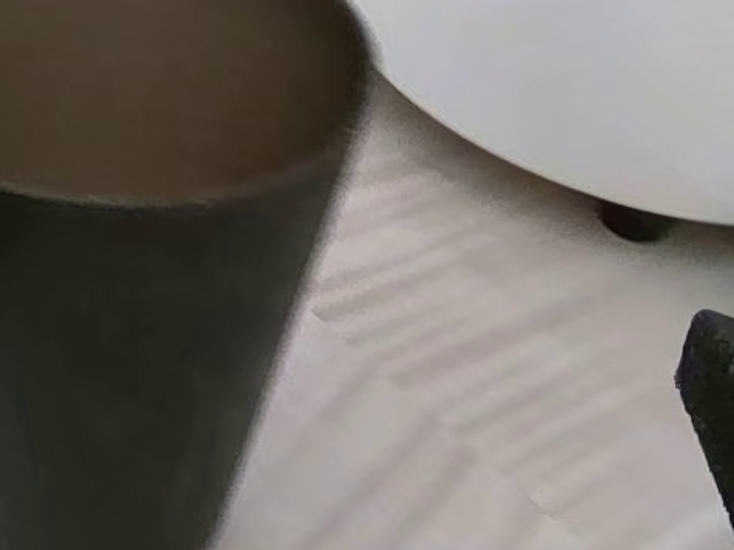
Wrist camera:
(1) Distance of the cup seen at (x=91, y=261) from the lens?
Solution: 5 inches
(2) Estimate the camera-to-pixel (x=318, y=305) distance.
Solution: 11 inches
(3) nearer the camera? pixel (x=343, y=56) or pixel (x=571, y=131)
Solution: Pixel (x=343, y=56)
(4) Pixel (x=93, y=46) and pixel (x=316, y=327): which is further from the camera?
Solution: Pixel (x=316, y=327)
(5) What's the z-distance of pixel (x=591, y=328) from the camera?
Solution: 12 inches
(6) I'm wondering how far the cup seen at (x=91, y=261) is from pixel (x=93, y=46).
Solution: 3 inches
